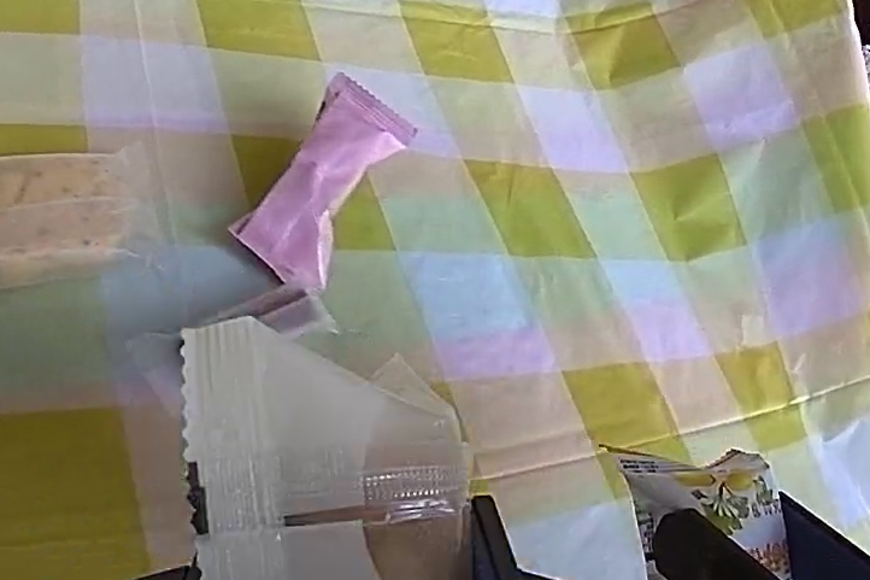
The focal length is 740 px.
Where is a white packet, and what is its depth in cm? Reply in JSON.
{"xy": [336, 576], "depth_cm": 9.3}
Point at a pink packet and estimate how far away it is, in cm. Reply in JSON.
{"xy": [356, 130], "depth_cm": 25.9}
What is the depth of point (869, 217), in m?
0.337
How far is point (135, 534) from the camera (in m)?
0.183
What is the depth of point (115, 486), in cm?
18.7
